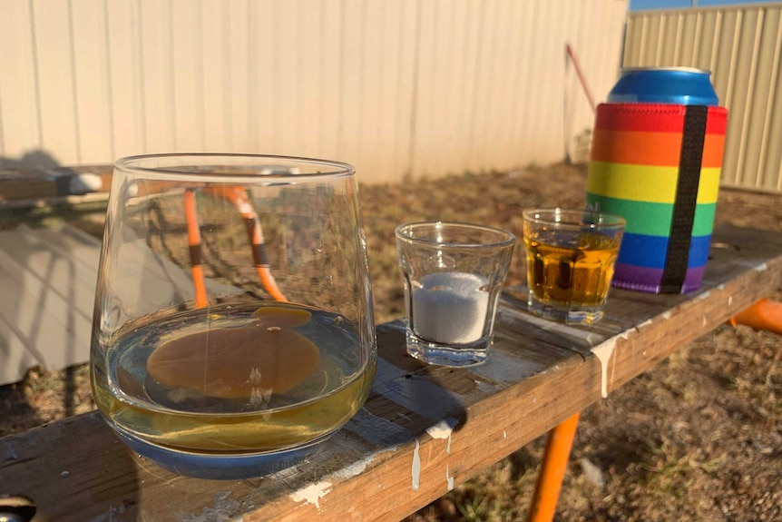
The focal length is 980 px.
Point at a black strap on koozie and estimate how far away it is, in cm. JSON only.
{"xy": [685, 200], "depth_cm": 56.3}
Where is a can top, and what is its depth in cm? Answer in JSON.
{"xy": [664, 86], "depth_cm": 55.1}
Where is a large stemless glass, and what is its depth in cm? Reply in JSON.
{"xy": [232, 310], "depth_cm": 36.9}
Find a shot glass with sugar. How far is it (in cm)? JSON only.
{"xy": [451, 289], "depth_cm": 47.0}
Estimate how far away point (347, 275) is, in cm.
36.5
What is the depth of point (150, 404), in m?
0.342
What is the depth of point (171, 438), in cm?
34.1
